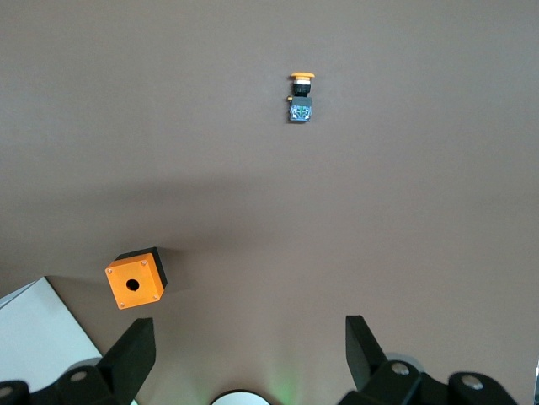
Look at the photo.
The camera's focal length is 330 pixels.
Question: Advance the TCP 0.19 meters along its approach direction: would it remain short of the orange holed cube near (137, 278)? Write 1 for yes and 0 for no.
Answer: 1

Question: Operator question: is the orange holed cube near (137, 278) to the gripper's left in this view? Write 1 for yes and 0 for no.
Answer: 1

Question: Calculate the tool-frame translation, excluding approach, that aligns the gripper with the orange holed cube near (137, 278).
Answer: 0.210 meters left, 0.109 meters down

